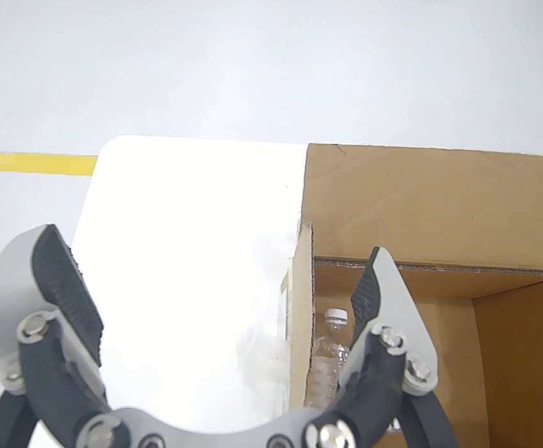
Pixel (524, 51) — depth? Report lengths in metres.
1.70 m

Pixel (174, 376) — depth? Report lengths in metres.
0.42 m

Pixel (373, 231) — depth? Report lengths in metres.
0.34 m

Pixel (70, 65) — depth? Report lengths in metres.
1.42 m

